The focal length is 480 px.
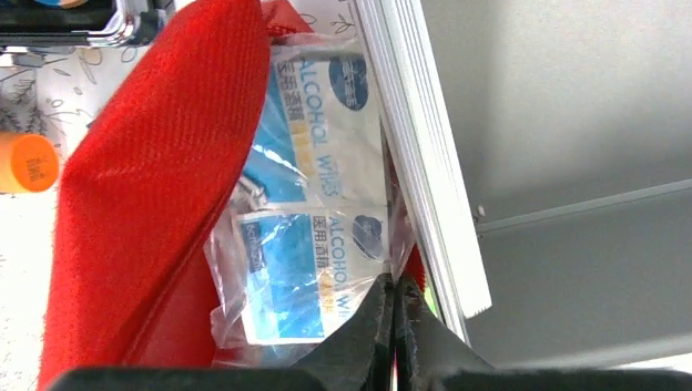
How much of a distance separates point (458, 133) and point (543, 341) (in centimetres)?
11.4

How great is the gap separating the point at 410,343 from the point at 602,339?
70 millimetres

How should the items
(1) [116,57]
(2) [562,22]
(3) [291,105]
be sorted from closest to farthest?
1. (3) [291,105]
2. (2) [562,22]
3. (1) [116,57]

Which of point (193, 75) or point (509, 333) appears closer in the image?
point (193, 75)

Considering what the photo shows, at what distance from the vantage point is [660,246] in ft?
0.533

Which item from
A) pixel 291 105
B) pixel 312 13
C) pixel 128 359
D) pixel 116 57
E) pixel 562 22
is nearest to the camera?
pixel 128 359

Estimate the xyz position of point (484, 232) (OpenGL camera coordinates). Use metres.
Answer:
(0.067, -0.018, -0.226)

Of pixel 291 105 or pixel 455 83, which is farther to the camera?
pixel 455 83

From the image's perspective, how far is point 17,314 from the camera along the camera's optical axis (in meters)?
0.305

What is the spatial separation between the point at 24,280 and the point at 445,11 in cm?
27.8

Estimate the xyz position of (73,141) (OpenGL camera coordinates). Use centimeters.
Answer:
(-13.8, 2.7, -26.3)

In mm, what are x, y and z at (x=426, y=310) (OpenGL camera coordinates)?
(19, -27, -108)

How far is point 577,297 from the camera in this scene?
14.7 centimetres

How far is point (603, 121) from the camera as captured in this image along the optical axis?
0.671 feet

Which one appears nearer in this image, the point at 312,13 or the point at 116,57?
the point at 312,13

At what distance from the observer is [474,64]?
0.210 metres

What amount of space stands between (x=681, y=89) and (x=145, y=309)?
219 mm

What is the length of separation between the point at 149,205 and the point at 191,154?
1.4 centimetres

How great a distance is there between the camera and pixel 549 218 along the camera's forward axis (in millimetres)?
218

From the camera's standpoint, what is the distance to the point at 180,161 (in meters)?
0.107

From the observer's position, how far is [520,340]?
13.4cm

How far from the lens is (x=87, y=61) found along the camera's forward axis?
0.248 m

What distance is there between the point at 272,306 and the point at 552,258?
11.0cm
